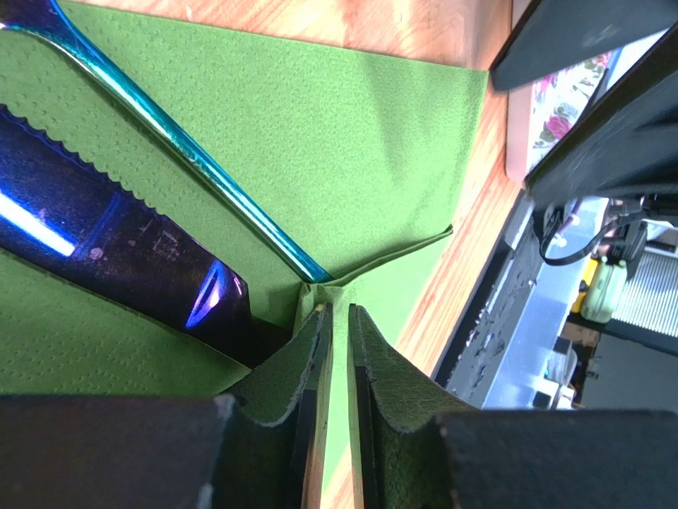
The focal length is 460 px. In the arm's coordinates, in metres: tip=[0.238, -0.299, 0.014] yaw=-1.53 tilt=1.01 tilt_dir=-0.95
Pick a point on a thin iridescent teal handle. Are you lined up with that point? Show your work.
Thin iridescent teal handle: pixel (66, 37)
Going straight down, the gripper lands at: (315, 308)
Gap right in the image ≈ -0.067 m
Gap up in the image ≈ 0.080 m
Image right, in the arm's axes = (cos(yaw), sin(yaw)) = (cos(-1.53), sin(-1.53)) = (0.041, -0.999)
Image up, in the arm's axes = (-sin(yaw), cos(yaw)) = (0.999, 0.041)
Move = gap right * image right + gap up * image up = -0.067 * (0.041, -0.999) + 0.080 * (0.999, 0.041) = (0.077, 0.070) m
Goal = tip + move = (0.238, -0.299) + (0.077, 0.070) = (0.315, -0.229) m
Distance to move = sqrt(0.077^2 + 0.070^2) = 0.104 m
Lined up (within 0.02 m)? 0.104 >= 0.02, so no
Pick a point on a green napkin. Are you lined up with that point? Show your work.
Green napkin: pixel (335, 126)
Going straight down, the gripper lands at: (315, 308)
Gap right in the image ≈ 0.007 m
Gap up in the image ≈ 0.060 m
Image right, in the arm's axes = (cos(yaw), sin(yaw)) = (cos(-1.53), sin(-1.53)) = (0.041, -0.999)
Image up, in the arm's axes = (-sin(yaw), cos(yaw)) = (0.999, 0.041)
Move = gap right * image right + gap up * image up = 0.007 * (0.041, -0.999) + 0.060 * (0.999, 0.041) = (0.060, -0.005) m
Goal = tip + move = (0.238, -0.299) + (0.060, -0.005) = (0.298, -0.304) m
Distance to move = sqrt(0.060^2 + (-0.005)^2) = 0.060 m
Lined up (within 0.02 m)? 0.060 >= 0.02, so no
